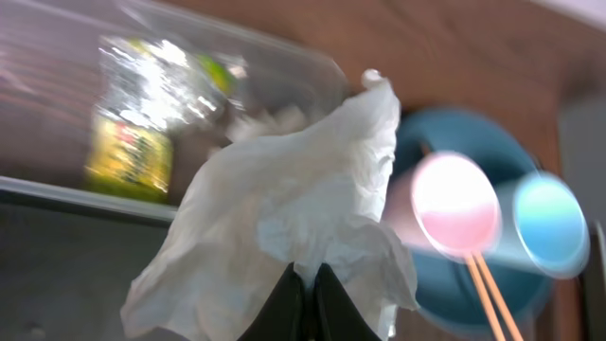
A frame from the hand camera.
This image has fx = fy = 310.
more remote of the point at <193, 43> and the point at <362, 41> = The point at <362, 41>.
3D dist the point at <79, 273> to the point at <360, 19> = 376 mm.
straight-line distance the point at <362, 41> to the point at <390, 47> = 37 mm.
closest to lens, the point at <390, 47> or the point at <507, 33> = The point at <390, 47>.
